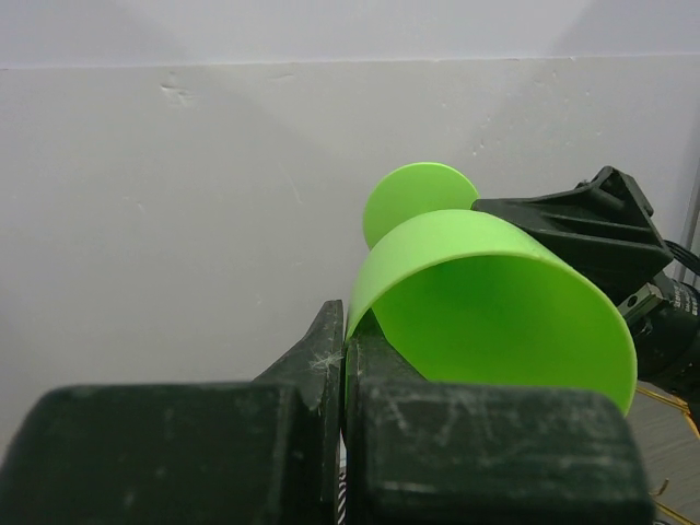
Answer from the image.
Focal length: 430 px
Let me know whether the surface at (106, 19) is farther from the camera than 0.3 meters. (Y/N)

Y.

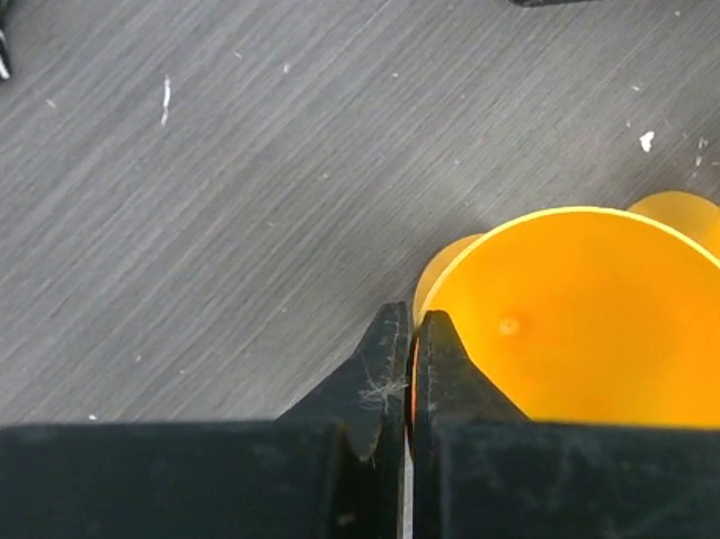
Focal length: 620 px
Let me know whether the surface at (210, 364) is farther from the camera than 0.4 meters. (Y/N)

N.

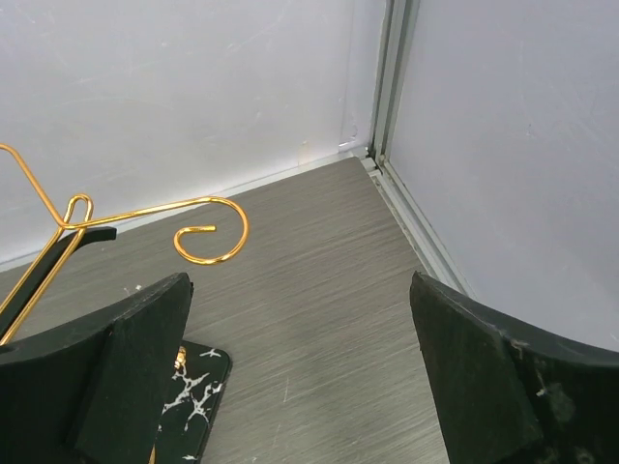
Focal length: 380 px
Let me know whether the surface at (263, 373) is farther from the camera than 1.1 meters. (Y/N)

N.

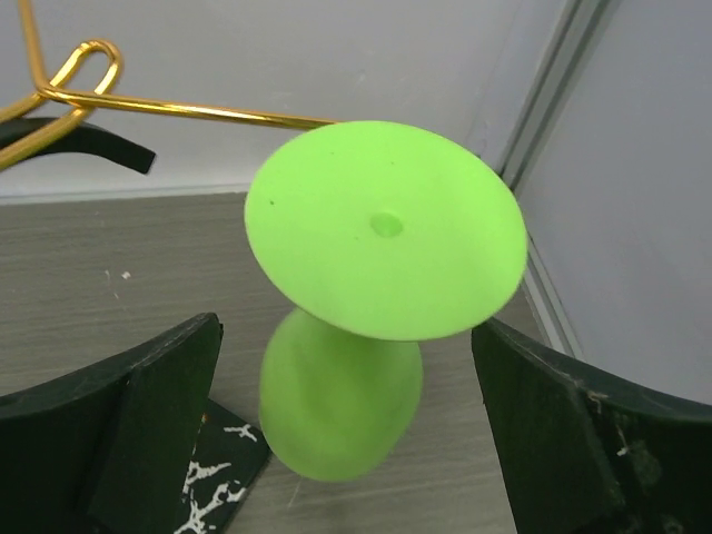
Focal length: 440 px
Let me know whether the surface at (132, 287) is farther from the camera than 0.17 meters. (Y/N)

Y.

